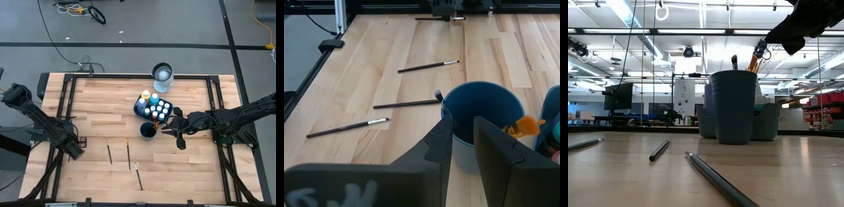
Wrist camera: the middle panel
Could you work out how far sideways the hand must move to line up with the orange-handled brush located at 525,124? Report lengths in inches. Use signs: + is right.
2.0
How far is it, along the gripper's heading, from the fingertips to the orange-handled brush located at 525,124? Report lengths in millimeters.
35
